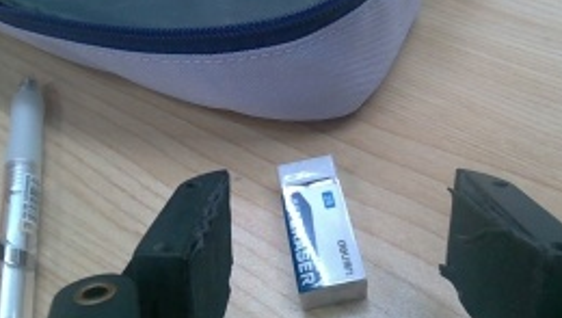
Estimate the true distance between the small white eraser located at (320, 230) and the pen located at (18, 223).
0.094 meters.
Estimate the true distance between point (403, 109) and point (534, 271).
0.106 meters.
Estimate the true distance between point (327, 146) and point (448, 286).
0.061 meters.
